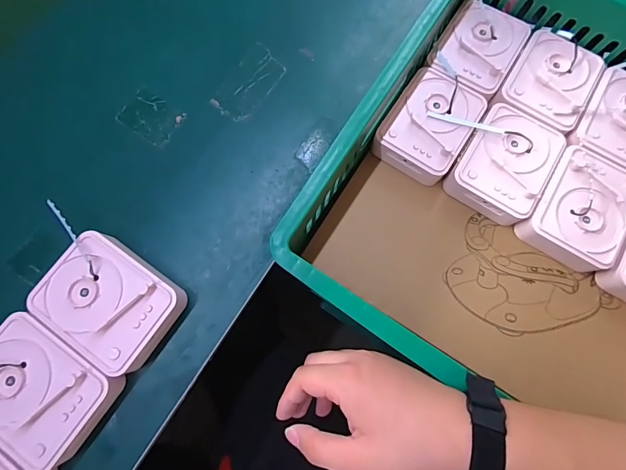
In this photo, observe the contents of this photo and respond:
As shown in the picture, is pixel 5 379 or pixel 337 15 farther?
pixel 337 15

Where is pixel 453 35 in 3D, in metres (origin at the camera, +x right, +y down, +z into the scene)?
(0.183, -0.261, 0.483)

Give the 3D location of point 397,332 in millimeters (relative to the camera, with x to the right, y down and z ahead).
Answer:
(75, 85, 348)

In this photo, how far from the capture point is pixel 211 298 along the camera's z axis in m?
0.417

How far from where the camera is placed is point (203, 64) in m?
0.466

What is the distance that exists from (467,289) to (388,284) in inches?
3.60

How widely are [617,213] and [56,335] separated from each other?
0.607 m

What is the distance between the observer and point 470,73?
0.472 metres

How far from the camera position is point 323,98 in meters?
0.471

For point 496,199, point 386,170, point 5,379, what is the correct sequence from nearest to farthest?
point 5,379, point 496,199, point 386,170

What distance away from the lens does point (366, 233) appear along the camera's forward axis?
476 mm

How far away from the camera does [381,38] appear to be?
1.644 feet

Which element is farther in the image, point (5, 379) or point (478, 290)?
point (478, 290)

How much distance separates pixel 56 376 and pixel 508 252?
500 millimetres

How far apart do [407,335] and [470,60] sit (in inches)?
14.01

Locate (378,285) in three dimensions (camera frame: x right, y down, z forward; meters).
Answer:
(0.077, 0.058, 0.459)

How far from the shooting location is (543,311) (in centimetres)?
45.9

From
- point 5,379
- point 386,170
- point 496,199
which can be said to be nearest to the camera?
point 5,379

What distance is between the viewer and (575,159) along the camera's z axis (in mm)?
446

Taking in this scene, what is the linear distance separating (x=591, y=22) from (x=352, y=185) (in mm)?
347

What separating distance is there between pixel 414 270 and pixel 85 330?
1.171 ft

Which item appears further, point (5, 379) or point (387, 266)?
point (387, 266)

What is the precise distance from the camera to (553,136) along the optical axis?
45.8 cm
